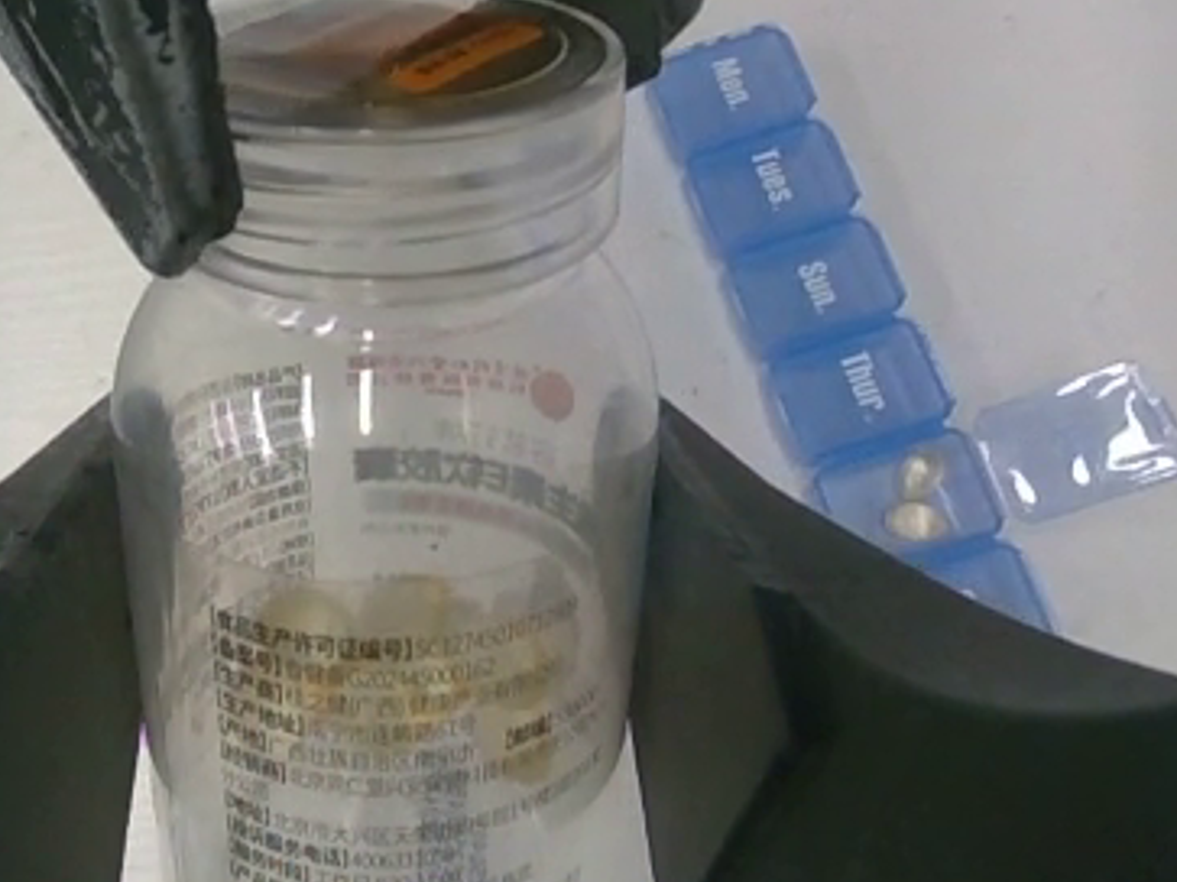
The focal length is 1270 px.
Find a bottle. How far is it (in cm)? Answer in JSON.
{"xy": [387, 403], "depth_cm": 9.6}
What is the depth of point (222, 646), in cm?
10.7
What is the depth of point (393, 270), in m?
0.092
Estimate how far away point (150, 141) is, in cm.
8.2
